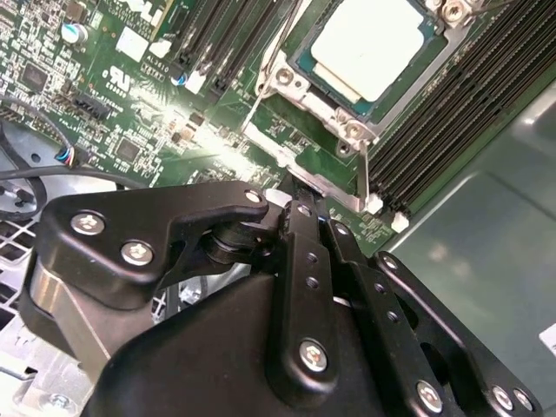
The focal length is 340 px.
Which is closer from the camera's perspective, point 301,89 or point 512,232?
point 512,232

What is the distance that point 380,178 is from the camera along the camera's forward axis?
0.663 feet

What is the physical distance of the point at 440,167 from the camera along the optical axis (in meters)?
0.20

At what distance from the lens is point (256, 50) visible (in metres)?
0.17

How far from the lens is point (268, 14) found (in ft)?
0.54

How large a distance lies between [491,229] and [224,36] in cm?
16.1

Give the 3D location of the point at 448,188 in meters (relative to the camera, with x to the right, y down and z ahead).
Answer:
(0.102, -0.011, 0.204)

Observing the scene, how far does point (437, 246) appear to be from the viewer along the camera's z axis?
0.617 ft

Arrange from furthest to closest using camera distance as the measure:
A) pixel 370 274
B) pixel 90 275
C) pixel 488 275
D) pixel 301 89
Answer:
1. pixel 301 89
2. pixel 488 275
3. pixel 370 274
4. pixel 90 275

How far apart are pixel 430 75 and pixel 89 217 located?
17.4 cm

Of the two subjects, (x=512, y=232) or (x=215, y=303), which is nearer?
(x=215, y=303)

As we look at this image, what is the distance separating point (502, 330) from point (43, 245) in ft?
0.51

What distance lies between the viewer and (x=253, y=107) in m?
0.19

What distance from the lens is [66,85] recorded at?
0.18m

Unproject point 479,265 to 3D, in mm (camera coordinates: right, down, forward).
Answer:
(94, 27, 158)

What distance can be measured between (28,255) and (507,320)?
25.4 centimetres

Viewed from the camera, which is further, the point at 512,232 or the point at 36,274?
the point at 512,232

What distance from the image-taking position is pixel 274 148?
0.644 feet

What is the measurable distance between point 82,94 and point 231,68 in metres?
0.08

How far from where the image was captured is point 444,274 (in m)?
0.17

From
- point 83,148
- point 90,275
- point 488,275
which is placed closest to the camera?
point 90,275

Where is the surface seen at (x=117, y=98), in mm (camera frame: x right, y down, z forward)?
(-87, -59, 187)
